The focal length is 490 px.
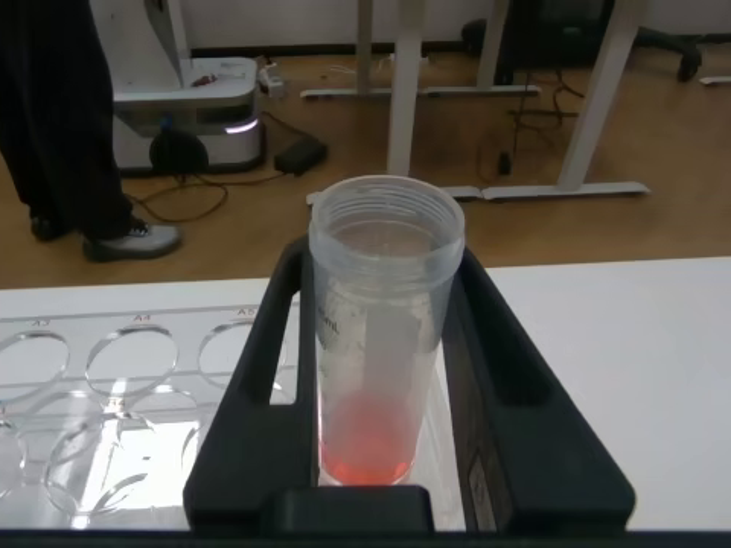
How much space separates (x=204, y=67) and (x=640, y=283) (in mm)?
1862

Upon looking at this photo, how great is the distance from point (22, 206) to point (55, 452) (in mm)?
1786

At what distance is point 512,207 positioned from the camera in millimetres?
1673

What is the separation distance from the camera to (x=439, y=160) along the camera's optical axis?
1915mm

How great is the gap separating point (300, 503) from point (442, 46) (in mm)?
3254

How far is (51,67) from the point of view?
1006 millimetres

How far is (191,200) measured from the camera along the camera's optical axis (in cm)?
163.6

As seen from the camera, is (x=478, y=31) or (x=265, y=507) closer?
(x=265, y=507)

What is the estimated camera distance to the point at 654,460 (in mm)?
213

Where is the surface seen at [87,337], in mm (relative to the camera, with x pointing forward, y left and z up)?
(187, 110, -25)

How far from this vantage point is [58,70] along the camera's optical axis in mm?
1015

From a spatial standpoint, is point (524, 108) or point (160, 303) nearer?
point (160, 303)

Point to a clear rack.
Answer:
[55, 399]

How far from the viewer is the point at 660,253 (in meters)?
1.51

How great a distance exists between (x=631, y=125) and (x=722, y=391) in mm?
2317

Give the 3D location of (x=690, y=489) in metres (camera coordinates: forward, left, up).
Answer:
(0.204, -0.130, -0.086)

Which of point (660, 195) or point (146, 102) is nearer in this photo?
point (146, 102)

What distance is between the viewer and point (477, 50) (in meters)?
2.86
